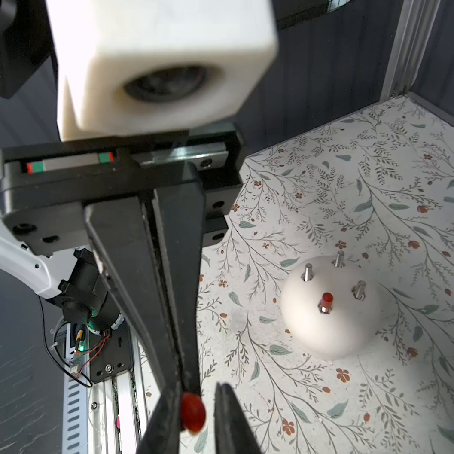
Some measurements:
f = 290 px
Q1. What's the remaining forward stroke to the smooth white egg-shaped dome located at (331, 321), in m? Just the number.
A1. 0.190

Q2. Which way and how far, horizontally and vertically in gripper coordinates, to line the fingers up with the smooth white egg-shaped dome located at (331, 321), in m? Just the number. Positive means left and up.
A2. [-0.147, -0.140]

